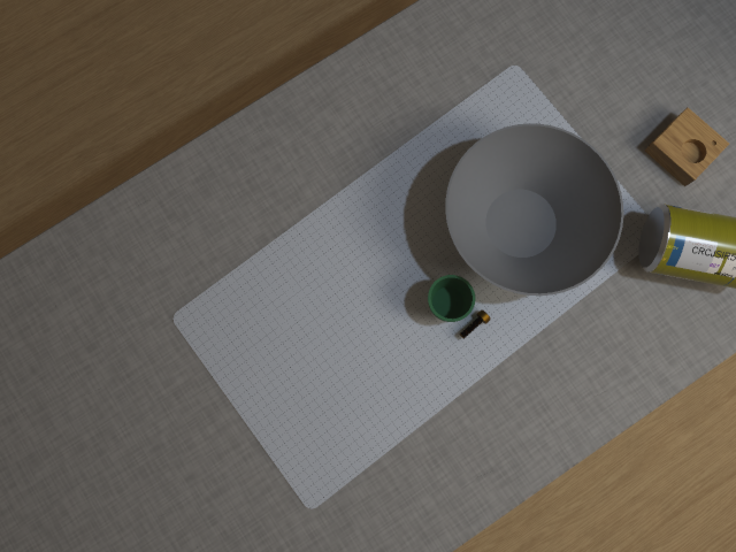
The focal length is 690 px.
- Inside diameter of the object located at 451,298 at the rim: 0.044m
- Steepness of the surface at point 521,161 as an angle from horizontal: 50°
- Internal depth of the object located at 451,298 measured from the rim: 0.036m
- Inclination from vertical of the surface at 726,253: 70°
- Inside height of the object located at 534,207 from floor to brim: 0.066m
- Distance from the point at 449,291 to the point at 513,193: 0.135m
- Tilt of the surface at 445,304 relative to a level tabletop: 0°
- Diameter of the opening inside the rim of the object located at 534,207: 0.179m
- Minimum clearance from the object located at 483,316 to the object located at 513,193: 0.046m
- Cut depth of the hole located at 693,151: 0.011m
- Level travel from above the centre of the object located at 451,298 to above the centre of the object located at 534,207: 0.123m
